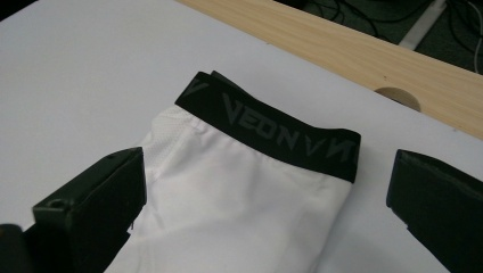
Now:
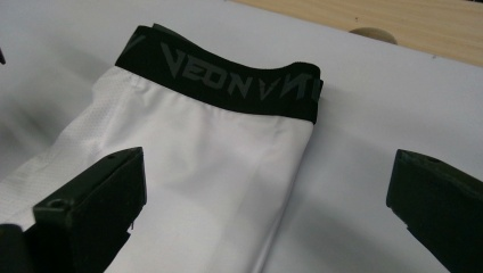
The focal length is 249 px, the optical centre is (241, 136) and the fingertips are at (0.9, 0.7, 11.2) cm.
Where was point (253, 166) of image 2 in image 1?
[297, 214]
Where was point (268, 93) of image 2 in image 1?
[314, 150]
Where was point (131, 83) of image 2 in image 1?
[191, 124]
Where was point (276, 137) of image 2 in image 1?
[319, 191]
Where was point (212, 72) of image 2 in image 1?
[264, 123]
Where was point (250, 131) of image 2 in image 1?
[295, 181]
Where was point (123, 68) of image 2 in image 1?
[184, 109]
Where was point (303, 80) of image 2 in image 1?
[348, 146]
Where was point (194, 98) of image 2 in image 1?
[246, 144]
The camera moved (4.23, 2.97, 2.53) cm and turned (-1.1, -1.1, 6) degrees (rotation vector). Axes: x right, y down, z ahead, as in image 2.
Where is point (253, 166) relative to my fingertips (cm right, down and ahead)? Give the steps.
Match in image 1: (297, 214)
Lens distortion: small
With the camera's turn undone = (297, 214) rotated by (1.1, 1.1, -6) degrees = (309, 203)
Parallax in x = 309 - 253 = 56 px
Pixels from centre = 309 - 241 = 68 px
Depth = (focal length × move right - pixels from centre × move ahead) / parallax = (249 × 4.23 - 68 × 2.53) / 56 = (1053.27 - 172.04) / 56 = 881.23 / 56 = 15.7 cm
Right of the camera = (x - centre x) × depth / focal length = (253 - 241) × 15.7 / 249 = 0.8 cm
Down from the camera = (y - centre y) × depth / focal length = (166 - 136) × 15.7 / 249 = 1.9 cm
From the fingertips = (right, down, depth) - fingertips = (0.8, 1.9, 15.7) - (0.9, 0.7, 11.2) = (-0.1, 1.2, 4.5) cm
Between the fingers? no
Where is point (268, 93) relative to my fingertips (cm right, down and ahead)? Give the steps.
Match in image 1: (314, 150)
Lens distortion: small
With the camera's turn undone = (314, 150) rotated by (1.1, 1.1, -6) degrees = (320, 137)
Parallax in x = 320 - 268 = 52 px
Pixels from centre = 320 - 241 = 79 px
Depth = (focal length × move right - pixels from centre × move ahead) / parallax = (249 × 4.23 - 79 × 2.53) / 52 = (1053.27 - 199.87) / 52 = 853.4 / 52 = 16.4 cm
Right of the camera = (x - centre x) × depth / focal length = (268 - 241) × 16.4 / 249 = 1.8 cm
Down from the camera = (y - centre y) × depth / focal length = (93 - 136) × 16.4 / 249 = -2.8 cm
From the fingertips = (right, down, depth) - fingertips = (1.8, -2.8, 16.4) - (0.9, 0.7, 11.2) = (0.9, -3.5, 5.2) cm
Between the fingers? no
